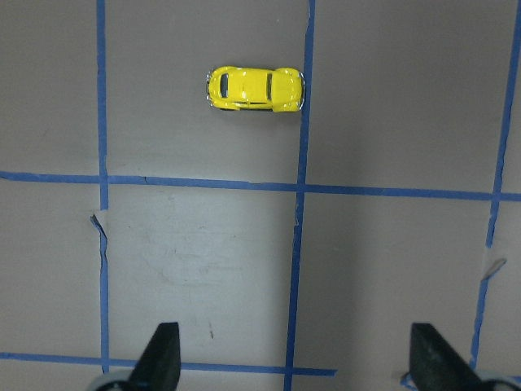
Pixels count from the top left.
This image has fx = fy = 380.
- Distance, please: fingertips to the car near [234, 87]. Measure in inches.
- 12.8 inches
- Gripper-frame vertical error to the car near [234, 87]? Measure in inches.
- 6.0 inches up
